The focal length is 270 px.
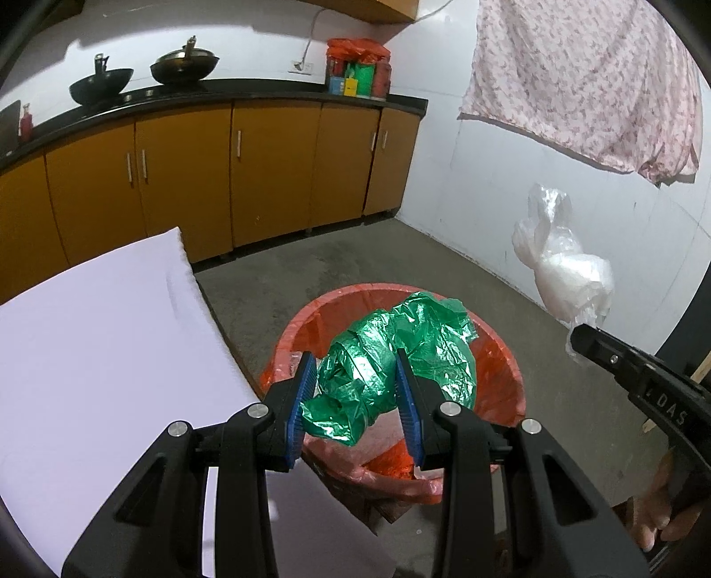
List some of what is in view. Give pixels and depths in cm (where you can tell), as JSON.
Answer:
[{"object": "crumpled green plastic bag", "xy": [362, 364], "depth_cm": 10.3}, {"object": "red-lined trash bin", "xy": [507, 383], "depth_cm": 27.3}, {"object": "clear bag", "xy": [565, 267]}, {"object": "white cloth", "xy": [102, 334]}, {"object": "floral cloth", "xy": [591, 76]}]

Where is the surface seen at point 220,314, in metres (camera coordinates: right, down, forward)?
(-0.502, 0.097, 0.933)

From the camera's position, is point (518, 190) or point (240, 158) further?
point (518, 190)

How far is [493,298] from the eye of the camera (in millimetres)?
1271

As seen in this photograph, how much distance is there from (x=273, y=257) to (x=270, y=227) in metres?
0.141

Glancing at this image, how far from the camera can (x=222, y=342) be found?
0.237 meters

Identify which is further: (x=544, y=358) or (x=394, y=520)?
(x=544, y=358)

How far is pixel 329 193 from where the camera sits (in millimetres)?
1343

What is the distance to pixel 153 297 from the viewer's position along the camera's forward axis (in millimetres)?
272

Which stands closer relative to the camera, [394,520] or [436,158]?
[394,520]

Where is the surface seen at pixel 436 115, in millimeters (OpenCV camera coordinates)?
(487, -1030, 1351)

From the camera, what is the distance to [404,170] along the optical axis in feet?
5.264

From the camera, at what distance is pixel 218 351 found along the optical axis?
0.744 feet

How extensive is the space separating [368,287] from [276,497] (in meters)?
0.275

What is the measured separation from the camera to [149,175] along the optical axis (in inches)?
27.71

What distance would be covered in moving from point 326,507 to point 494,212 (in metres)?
1.531

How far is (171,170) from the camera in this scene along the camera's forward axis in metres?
0.757

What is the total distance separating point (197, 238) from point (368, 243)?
0.892 meters
